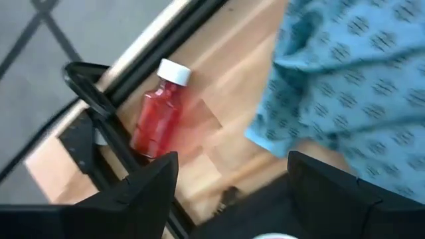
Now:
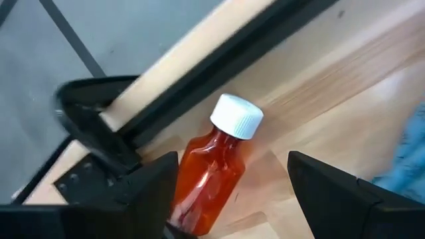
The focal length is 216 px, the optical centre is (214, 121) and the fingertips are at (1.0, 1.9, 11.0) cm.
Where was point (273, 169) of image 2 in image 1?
[204, 112]
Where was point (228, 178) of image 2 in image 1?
[172, 113]
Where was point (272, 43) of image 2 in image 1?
[192, 29]
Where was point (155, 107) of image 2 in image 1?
[125, 74]
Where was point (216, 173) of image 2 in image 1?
[163, 109]
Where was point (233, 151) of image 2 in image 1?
[172, 94]
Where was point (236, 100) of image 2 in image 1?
[174, 62]
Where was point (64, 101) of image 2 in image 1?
[69, 71]
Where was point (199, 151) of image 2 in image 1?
[150, 94]
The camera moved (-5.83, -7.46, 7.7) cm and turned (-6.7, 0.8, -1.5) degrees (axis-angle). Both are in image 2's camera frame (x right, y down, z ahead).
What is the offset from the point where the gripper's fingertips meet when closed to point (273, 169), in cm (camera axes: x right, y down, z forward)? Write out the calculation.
Match in image 1: (204, 112)
Lens distortion: small
Corrected for the turn = (204, 112) rotated by (6.7, -0.8, 1.5) degrees = (201, 86)
Shift in y = 86 - 169 = -83 px
Pixels from centre = 86 - 121 = -35 px
Depth = (focal length * move down - pixels from centre * move ahead) / shift = (216 * (-7.46) - (-35) * 7.7) / (-83) = (-1611.36 - (-269.5)) / (-83) = -1341.86 / (-83) = 16.2 cm
Right of the camera = (x - centre x) * depth / focal length = (273 - 214) * 16.2 / 216 = 4.4 cm
Down from the camera = (y - centre y) * depth / focal length = (169 - 121) * 16.2 / 216 = 3.6 cm
Offset = (right, down, depth) - fingertips = (4.4, 3.6, 16.2) - (1.0, 1.9, 11.0) = (3.4, 1.7, 5.2) cm
Would the fingertips close on that exact spot? no
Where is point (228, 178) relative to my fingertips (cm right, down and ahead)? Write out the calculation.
Match in image 1: (172, 113)
Lens distortion: small
Corrected for the turn = (172, 113) rotated by (6.7, -0.8, 1.5) degrees = (169, 86)
Shift in y = 86 - 178 = -92 px
Pixels from centre = 86 - 121 = -35 px
Depth = (focal length * move down - pixels from centre * move ahead) / shift = (216 * (-7.46) - (-35) * 7.7) / (-92) = (-1611.36 - (-269.5)) / (-92) = -1341.86 / (-92) = 14.6 cm
Right of the camera = (x - centre x) * depth / focal length = (228 - 214) * 14.6 / 216 = 0.9 cm
Down from the camera = (y - centre y) * depth / focal length = (178 - 121) * 14.6 / 216 = 3.9 cm
Offset = (right, down, depth) - fingertips = (0.9, 3.9, 14.6) - (1.0, 1.9, 11.0) = (-0.1, 2.0, 3.6) cm
Would the fingertips close on that exact spot? no
